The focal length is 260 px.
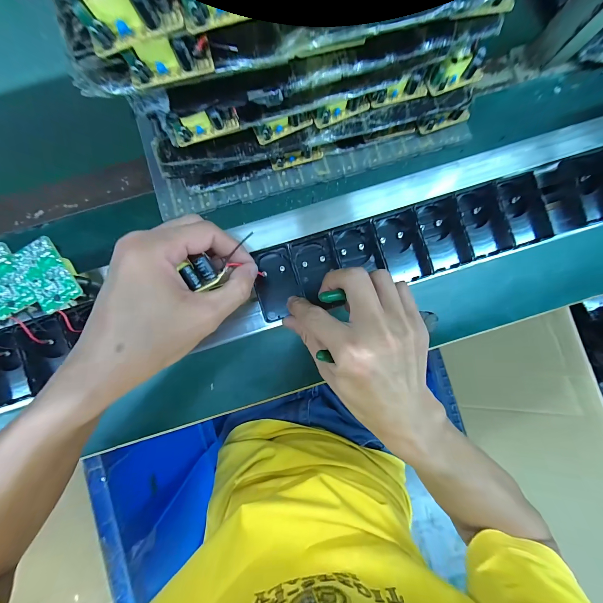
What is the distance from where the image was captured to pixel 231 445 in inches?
17.16

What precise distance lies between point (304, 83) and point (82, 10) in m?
0.159

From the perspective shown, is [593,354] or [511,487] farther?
[593,354]

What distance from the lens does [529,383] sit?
16.41 inches

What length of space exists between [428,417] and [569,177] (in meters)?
0.288

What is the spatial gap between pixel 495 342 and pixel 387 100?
0.415 m

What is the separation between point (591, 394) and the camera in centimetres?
35.7

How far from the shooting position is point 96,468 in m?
0.337

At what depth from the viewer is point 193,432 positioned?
602 millimetres

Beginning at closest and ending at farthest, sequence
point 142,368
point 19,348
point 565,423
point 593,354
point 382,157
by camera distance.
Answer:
point 142,368, point 19,348, point 382,157, point 565,423, point 593,354

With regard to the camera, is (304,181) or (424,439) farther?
(304,181)

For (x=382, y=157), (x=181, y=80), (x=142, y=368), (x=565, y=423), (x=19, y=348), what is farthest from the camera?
(x=565, y=423)

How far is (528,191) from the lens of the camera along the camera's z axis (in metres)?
0.265

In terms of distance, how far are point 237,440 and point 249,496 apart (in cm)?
9.7

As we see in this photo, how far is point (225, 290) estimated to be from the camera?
19.4 cm

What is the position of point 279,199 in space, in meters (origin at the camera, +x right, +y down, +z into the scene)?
(-0.028, -0.131, 0.330)

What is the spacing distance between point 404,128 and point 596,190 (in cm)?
20.9

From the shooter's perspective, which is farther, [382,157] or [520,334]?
[520,334]

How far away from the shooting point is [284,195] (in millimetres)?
332

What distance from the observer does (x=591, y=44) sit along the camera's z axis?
329 mm

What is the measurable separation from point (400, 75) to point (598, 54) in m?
0.301

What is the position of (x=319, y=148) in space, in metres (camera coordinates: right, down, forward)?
(0.023, -0.186, 0.314)

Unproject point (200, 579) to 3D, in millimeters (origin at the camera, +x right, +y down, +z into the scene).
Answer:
(-87, 240, 222)
